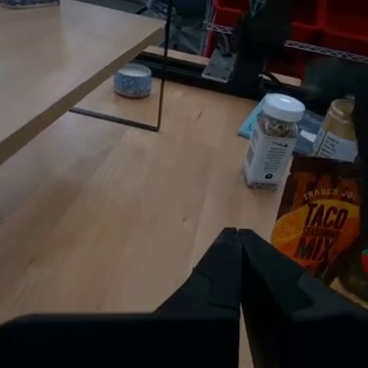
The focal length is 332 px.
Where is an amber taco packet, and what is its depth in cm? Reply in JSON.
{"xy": [320, 219], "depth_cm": 25.0}
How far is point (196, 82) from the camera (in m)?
0.62
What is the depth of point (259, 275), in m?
0.08
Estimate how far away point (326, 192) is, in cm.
23.9
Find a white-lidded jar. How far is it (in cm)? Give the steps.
Location: (271, 144)
Edges: (260, 187), (285, 95)
Apparent span = √((285 − 260)² + (187 − 95)²) = 95 px
True span ≈ 11.0 cm
Depth = focal length × true span / apparent span = 332 × 11.0 / 95 = 38.4 cm
